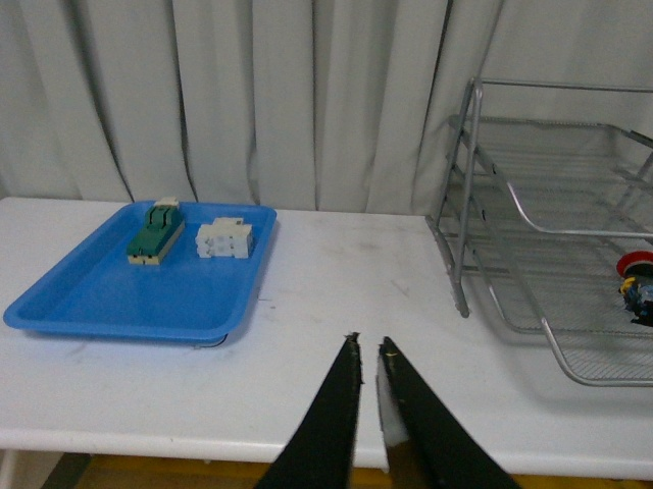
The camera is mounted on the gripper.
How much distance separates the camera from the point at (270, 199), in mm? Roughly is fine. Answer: 730
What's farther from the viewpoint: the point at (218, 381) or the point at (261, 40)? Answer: point at (261, 40)
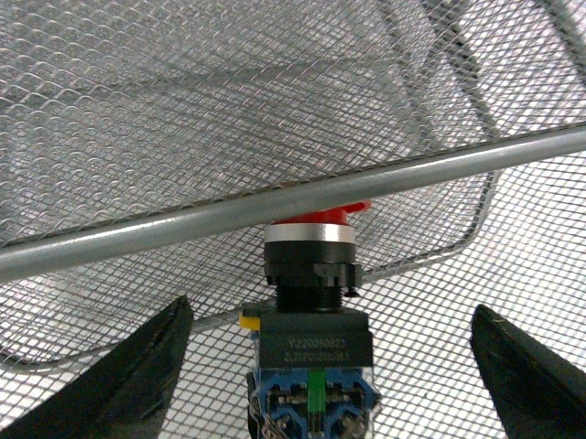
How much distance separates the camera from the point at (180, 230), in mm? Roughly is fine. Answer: 88
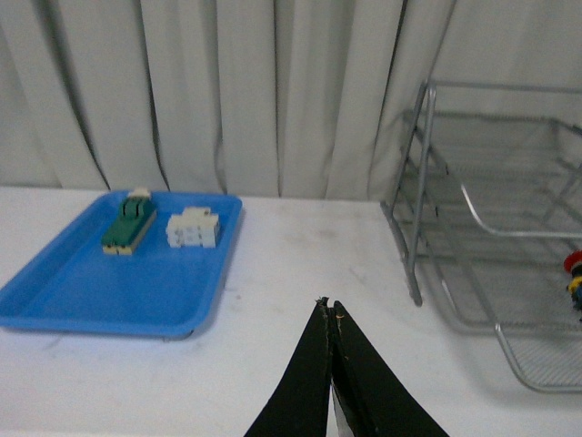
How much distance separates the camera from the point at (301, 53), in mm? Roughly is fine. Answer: 548
